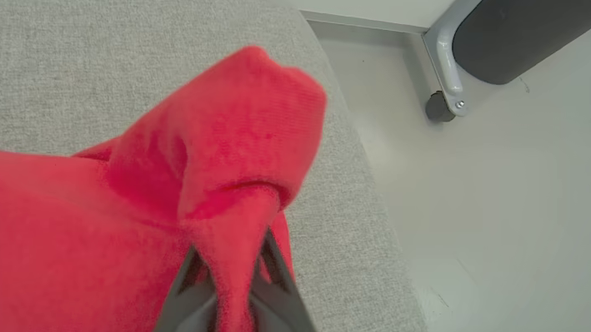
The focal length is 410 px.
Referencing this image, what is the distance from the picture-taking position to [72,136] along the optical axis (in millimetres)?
220

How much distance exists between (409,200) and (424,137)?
14.5cm

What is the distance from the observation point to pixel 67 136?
0.218 metres

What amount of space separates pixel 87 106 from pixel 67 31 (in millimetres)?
63

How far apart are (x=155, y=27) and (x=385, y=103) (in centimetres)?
60.9

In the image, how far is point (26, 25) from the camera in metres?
0.242

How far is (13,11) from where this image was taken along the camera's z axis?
24.5 cm

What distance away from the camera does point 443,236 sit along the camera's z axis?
2.413 ft

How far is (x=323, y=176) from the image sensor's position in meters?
0.296

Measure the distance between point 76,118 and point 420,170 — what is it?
26.40 inches

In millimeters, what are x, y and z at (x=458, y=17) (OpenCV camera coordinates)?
(327, -301, 936)

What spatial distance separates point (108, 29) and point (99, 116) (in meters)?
0.075

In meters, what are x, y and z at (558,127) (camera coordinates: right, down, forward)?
(0.566, -0.080, 1.014)

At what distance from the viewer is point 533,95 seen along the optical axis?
1.038m

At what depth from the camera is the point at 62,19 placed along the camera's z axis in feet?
0.845

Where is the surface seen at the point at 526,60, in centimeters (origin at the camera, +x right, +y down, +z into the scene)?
(45.3, -20.9, 92.8)

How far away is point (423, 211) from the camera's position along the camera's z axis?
0.749m
